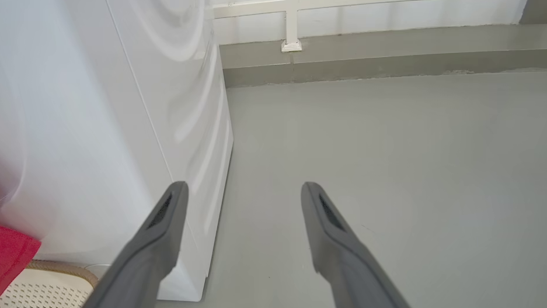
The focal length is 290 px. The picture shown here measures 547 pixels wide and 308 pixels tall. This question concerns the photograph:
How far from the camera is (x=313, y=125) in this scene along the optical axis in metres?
0.83

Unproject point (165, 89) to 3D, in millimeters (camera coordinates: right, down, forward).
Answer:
(-125, -75, 322)

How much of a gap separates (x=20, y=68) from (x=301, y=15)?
1.06 meters

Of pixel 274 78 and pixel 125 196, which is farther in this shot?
pixel 274 78

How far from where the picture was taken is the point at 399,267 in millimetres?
484

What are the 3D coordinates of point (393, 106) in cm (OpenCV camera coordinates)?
(33.6, -13.3, 87.4)

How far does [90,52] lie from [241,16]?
101.5cm

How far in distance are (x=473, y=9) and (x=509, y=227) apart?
894 mm

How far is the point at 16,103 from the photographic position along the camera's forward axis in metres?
0.21

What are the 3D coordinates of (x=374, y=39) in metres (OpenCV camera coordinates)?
(0.358, -0.411, 1.102)

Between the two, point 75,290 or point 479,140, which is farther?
point 479,140

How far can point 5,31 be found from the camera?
17.1 cm

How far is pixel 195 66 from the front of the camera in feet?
1.47

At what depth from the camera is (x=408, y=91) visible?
93.6cm

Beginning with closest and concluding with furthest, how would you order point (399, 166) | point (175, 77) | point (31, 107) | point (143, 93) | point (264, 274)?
1. point (31, 107)
2. point (143, 93)
3. point (175, 77)
4. point (264, 274)
5. point (399, 166)

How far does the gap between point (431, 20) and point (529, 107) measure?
19.01 inches

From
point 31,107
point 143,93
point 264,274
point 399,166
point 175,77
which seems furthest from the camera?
point 399,166

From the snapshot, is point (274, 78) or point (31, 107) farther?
point (274, 78)

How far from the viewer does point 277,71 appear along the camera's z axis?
1021mm

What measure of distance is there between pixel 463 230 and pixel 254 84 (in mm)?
754

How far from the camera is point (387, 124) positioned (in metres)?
0.81

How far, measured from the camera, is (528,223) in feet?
1.77

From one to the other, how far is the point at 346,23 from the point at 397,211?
2.684 ft
